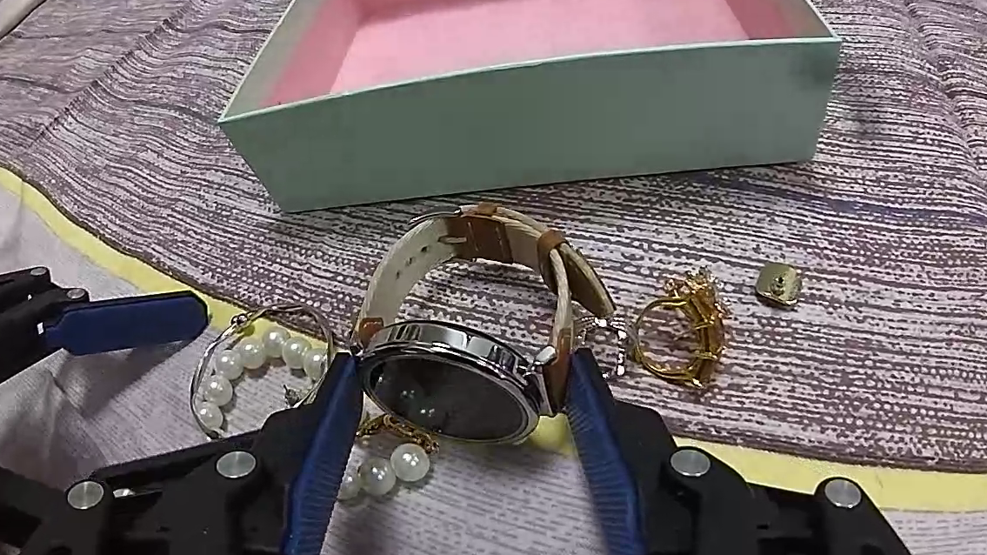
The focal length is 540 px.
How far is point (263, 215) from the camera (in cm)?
20.3
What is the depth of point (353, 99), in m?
0.153
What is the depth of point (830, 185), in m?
0.149
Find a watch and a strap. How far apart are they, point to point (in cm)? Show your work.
Watch: at (450, 378), depth ~ 10.9 cm
Strap: at (493, 233), depth ~ 14.5 cm
Difference in the image plane ~ 3.2 cm
Depth difference = 14.5 - 10.9 = 3.6 cm
Total distance = sqrt(difference in the image plane**2 + depth difference**2) = sqrt(3.2**2 + 3.6**2) = 4.8 cm
